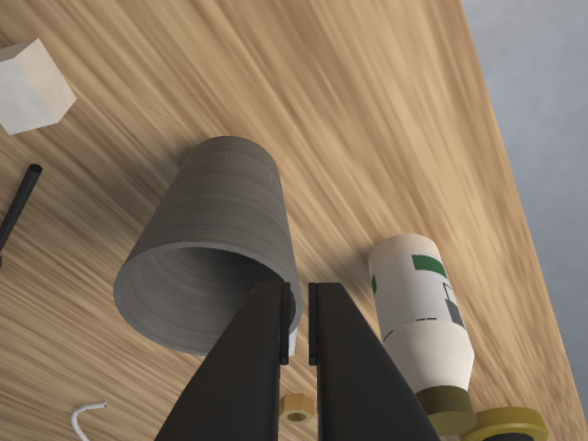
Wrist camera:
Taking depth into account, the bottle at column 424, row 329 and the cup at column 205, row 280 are 12.0 cm apart.
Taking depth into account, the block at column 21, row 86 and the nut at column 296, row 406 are 35.9 cm apart.
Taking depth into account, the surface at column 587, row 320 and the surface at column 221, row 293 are 181.4 cm apart.
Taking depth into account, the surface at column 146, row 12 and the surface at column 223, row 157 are 7.2 cm apart.
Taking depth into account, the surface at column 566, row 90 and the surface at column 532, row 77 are 9.3 cm apart.
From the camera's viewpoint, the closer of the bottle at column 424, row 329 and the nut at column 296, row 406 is the bottle.
